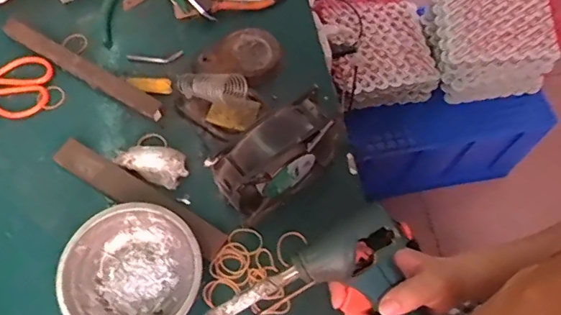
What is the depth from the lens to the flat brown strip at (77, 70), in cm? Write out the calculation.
Opposite edges: (4, 24), (161, 113)
Actual size across the view ≈ 21.7 cm
Apparent size = sqrt((161 - 4)^2 + (113 - 24)^2) = 180 px
Focal length ≈ 490 px
Distance from the camera = focal length * actual size / apparent size = 490 * 21.7 / 180 = 59.1 cm
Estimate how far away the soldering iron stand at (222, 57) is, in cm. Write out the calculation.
Opposite edges: (264, 29), (197, 125)
Actual size across the view ≈ 13.2 cm
Apparent size = sqrt((264 - 197)^2 + (125 - 29)^2) = 117 px
Distance from the camera = focal length * actual size / apparent size = 490 * 13.2 / 117 = 55.3 cm
